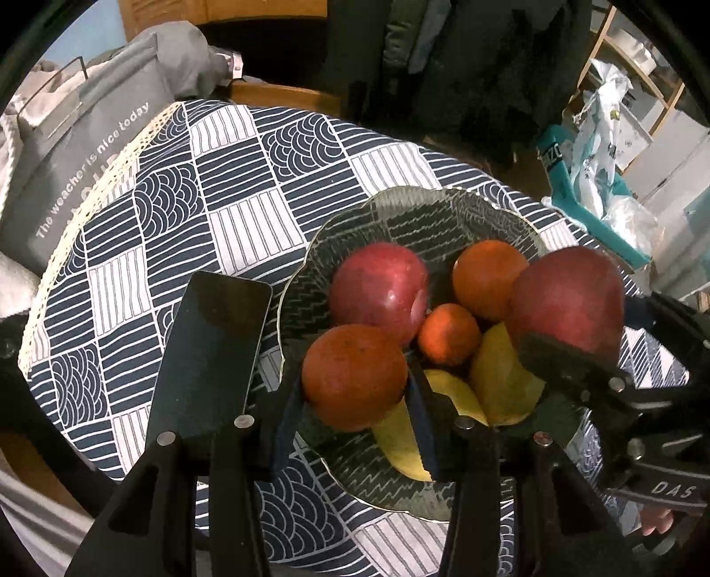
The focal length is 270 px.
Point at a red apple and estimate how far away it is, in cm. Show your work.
Pixel: (378, 287)
Opposite edges: (335, 274), (427, 304)
Size in pixels = sqrt((427 - 335)**2 + (304 - 274)**2) = 97 px
Physical size ~ 6.0 cm
Depth = focal length * physical size / size in pixels = 270 * 6.0 / 97 = 16.7 cm
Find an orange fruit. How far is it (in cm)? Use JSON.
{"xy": [449, 335], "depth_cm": 16.8}
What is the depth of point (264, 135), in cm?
23.9
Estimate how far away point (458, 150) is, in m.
0.617
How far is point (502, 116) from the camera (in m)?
0.390
